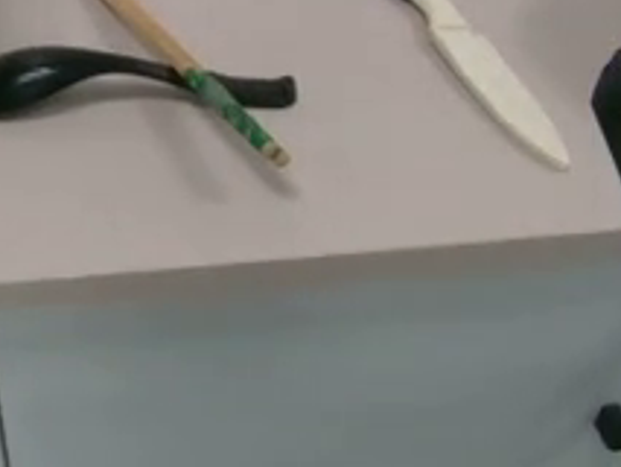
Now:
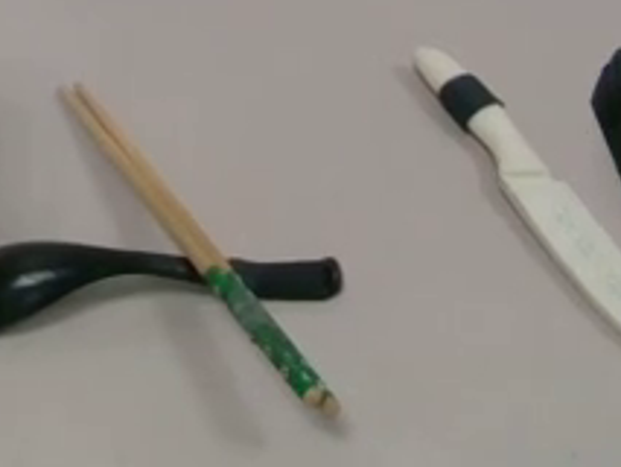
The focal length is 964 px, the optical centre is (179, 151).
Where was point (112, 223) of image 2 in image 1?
[105, 41]
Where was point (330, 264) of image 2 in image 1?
[288, 81]
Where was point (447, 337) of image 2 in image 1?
[379, 136]
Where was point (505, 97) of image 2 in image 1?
out of view
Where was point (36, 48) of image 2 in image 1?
out of view
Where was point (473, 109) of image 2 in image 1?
out of view
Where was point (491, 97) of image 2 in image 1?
out of view
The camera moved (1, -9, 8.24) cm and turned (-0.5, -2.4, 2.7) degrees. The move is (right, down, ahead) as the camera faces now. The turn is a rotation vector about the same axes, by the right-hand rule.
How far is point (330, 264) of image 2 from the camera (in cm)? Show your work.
Match in image 1: (288, 81)
Lens distortion: small
With the camera's turn undone = (288, 81) rotated by (0.5, 2.4, -2.7) degrees = (326, 66)
Shift in y = 66 - 264 = -198 px
Pixels from centre = 66 - 151 = -85 px
Depth = (focal length * move down - pixels from centre * move ahead) / shift = (964 * (-9) - (-85) * 8.24) / (-198) = (-8676 - (-700.4)) / (-198) = -7975.6 / (-198) = 40.3 cm
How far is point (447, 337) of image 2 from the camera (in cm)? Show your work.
Match in image 1: (379, 136)
Lens distortion: small
With the camera's turn undone = (379, 136) rotated by (0.5, 2.4, -2.7) degrees = (420, 117)
Shift in y = 117 - 337 = -220 px
Pixels from centre = 117 - 151 = -34 px
Depth = (focal length * move down - pixels from centre * move ahead) / shift = (964 * (-9) - (-34) * 8.24) / (-220) = (-8676 - (-280.16)) / (-220) = -8395.84 / (-220) = 38.2 cm
